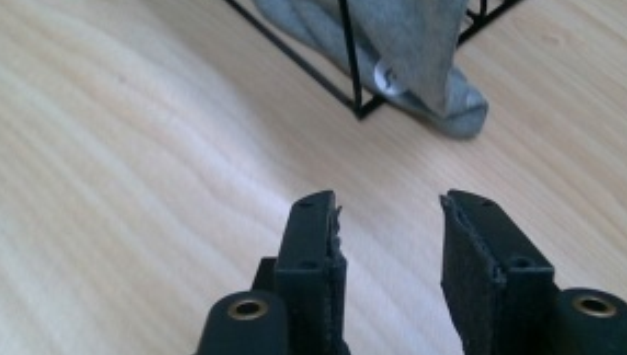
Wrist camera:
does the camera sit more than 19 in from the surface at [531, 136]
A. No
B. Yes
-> A. No
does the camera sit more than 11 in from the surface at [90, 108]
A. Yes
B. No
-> B. No
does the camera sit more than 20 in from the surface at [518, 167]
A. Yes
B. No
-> B. No
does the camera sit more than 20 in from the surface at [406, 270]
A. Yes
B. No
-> B. No
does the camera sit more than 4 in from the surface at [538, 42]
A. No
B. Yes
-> B. Yes
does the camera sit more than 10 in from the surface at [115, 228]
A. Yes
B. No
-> B. No
